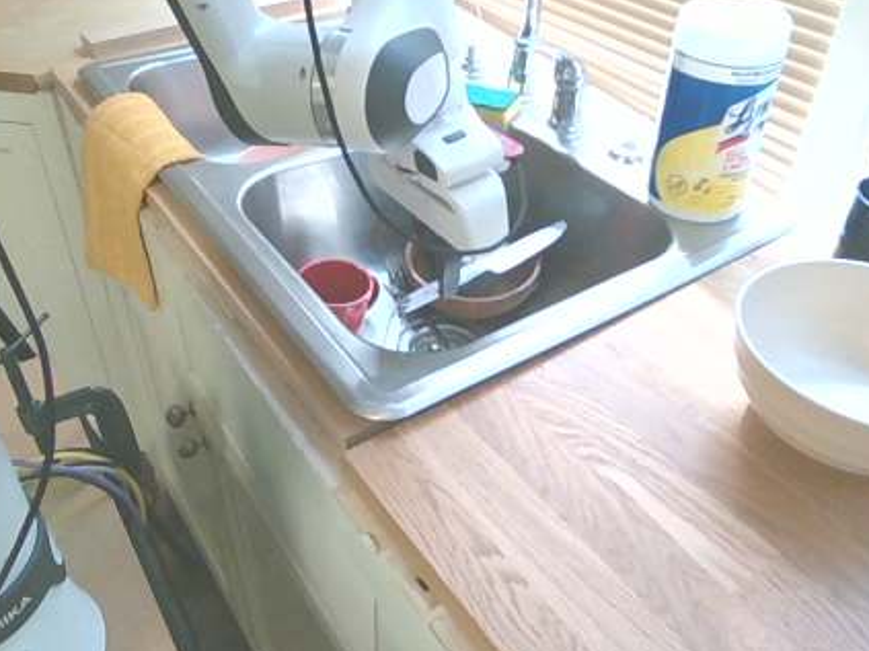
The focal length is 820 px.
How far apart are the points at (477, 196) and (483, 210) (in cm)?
1.4
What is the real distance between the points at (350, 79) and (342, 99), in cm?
1.6
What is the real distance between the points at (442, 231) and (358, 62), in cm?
21.6
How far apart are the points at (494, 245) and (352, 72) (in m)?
0.209
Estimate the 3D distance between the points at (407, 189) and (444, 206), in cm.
6.8
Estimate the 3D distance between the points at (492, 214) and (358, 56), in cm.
18.8
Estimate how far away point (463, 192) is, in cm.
67.9
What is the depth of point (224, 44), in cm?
59.5
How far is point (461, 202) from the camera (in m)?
0.677
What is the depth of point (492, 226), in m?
0.695
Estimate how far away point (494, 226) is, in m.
0.696
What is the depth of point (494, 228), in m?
0.697
